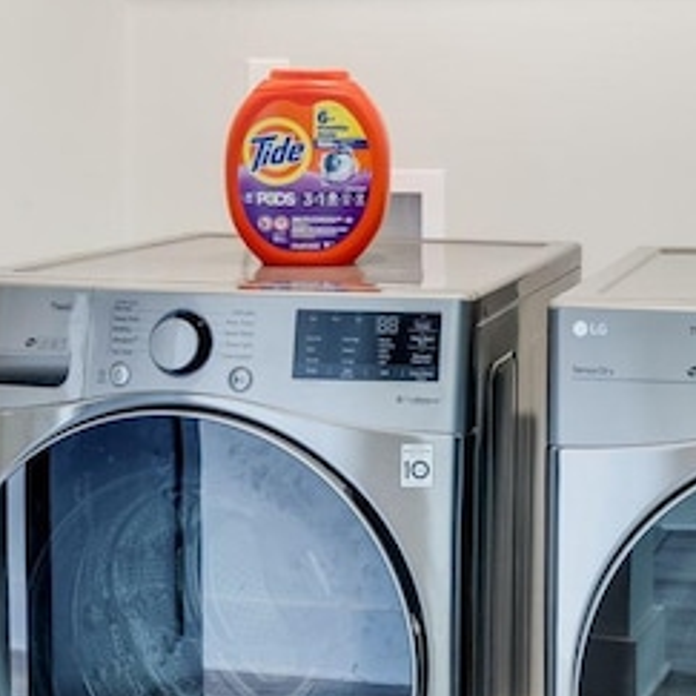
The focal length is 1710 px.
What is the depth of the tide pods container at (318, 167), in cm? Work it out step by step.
Edges: (306, 69), (306, 269)
Real span ≈ 24.6 cm
Span in pixels = 269 − 69 = 200 px
Distance = focal length × real span ÷ span in pixels = 1710 × 24.6 ÷ 200 = 210.3 cm
